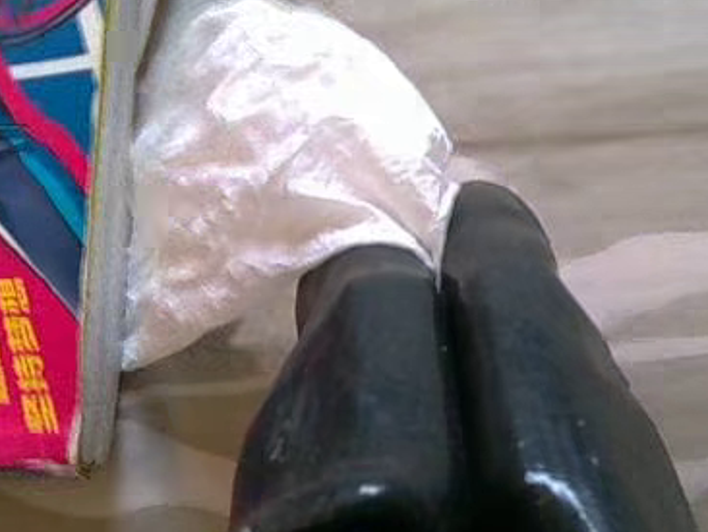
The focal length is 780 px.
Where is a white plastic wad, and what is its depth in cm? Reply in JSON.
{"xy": [273, 147], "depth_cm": 10.0}
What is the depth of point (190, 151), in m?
0.105
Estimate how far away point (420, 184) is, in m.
0.102
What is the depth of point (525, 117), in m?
0.121
